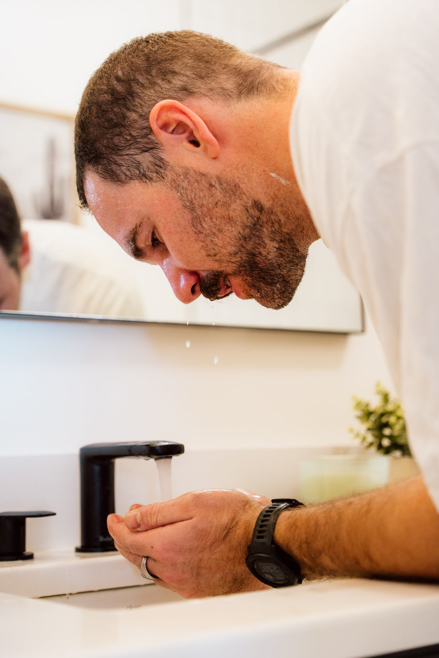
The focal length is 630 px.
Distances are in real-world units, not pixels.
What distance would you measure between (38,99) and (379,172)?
0.77 metres

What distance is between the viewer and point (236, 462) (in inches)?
46.3

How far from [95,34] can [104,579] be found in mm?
915

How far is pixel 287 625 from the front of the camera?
1.34ft

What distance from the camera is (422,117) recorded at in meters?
0.46

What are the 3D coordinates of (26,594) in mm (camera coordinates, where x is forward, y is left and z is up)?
(849, 262, -361)

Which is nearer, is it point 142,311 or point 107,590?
point 107,590

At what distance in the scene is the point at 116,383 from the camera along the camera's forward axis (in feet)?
3.64

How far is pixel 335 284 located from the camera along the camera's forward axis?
1.35 m

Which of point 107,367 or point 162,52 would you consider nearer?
point 162,52

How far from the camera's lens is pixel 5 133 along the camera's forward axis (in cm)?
101

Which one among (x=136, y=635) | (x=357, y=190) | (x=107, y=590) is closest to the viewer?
(x=136, y=635)

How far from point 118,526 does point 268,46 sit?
39.0 inches

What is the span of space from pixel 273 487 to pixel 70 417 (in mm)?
419

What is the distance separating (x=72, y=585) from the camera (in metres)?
0.89

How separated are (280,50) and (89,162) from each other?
629 mm

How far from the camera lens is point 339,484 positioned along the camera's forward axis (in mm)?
1129

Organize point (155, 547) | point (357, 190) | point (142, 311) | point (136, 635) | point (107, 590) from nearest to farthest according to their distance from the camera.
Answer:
point (136, 635) < point (357, 190) < point (155, 547) < point (107, 590) < point (142, 311)

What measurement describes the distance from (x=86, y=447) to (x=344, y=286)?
0.67 metres

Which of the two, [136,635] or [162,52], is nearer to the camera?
[136,635]

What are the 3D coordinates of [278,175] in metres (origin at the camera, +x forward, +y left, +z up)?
(0.79, -0.07, 0.19)

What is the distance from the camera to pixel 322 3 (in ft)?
4.49

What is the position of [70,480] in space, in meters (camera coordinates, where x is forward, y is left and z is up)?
(1.03, 0.24, -0.25)
